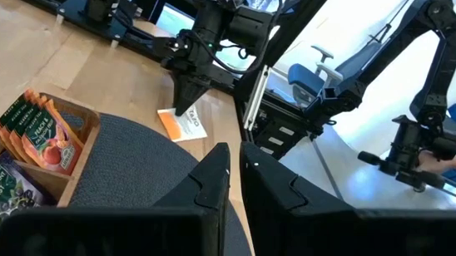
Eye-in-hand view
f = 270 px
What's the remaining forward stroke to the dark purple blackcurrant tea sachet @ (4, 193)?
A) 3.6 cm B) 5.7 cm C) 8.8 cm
C)
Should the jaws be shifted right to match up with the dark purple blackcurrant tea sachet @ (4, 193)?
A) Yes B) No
B)
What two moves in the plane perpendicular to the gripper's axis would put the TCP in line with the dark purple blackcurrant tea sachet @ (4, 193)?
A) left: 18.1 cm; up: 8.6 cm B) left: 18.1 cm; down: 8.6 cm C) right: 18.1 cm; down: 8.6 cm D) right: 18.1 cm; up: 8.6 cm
B)
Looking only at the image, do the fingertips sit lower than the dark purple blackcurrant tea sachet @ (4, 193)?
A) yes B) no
B)
